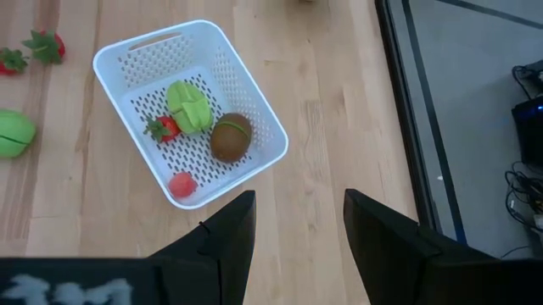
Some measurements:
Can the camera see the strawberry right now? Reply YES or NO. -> YES
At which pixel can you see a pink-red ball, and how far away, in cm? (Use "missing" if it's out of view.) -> (182, 184), 32.7 centimetres
